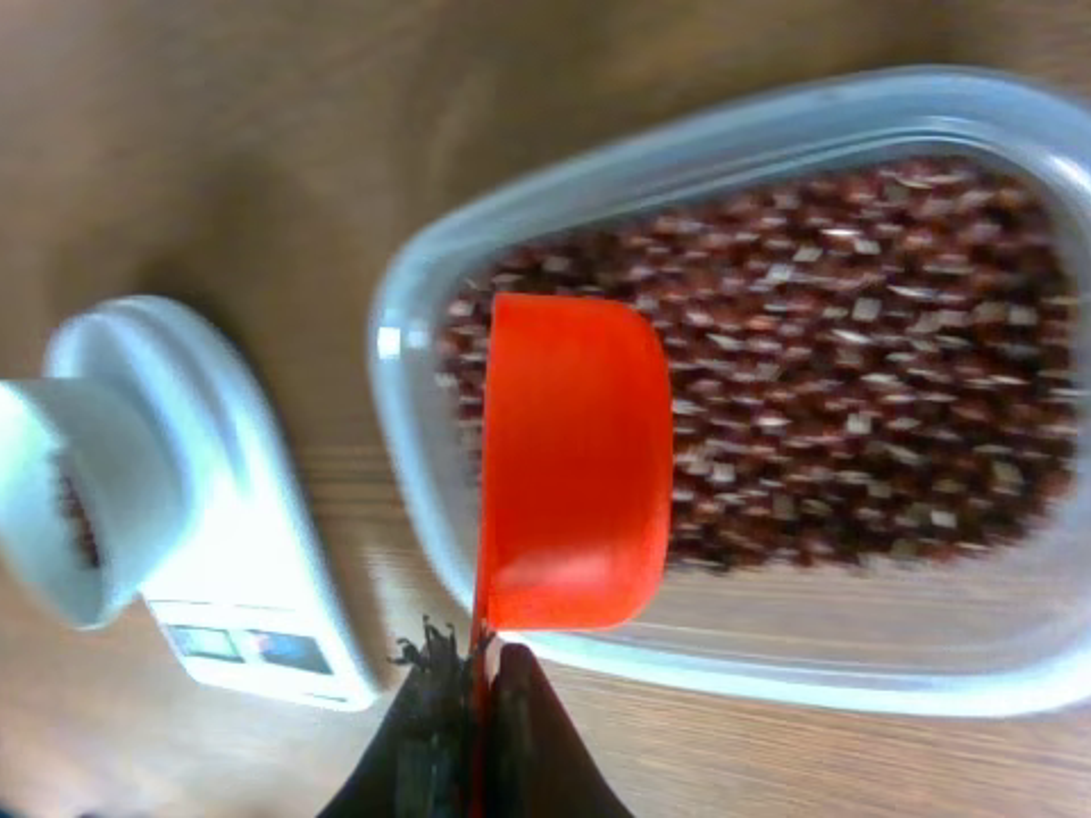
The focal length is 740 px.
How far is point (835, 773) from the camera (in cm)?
23.9
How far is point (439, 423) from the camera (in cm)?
19.9
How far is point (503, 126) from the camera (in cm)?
23.4
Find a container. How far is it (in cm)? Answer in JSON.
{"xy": [1008, 635], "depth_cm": 13.5}
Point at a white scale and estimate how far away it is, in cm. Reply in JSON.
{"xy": [239, 598], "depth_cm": 37.1}
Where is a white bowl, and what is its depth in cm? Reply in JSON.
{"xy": [48, 428], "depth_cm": 29.0}
